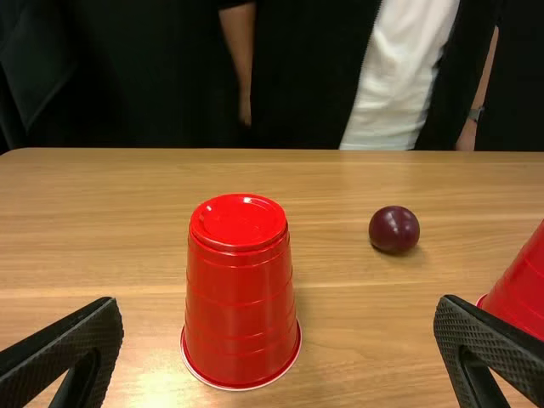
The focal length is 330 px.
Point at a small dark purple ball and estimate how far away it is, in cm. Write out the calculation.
Position in the image: (393, 227)
Edge pixels: (369, 229), (419, 229)
Span in the image = 419 - 369 = 50 px
Physical span ≈ 5.1 cm
Distance from the camera = focal length × physical span / span in the image = 330 × 5.1 / 50 = 33.7 cm
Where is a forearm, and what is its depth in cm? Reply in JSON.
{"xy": [236, 19], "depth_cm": 57.6}
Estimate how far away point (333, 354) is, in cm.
25.4
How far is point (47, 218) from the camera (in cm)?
39.4
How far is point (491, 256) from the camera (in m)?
0.367
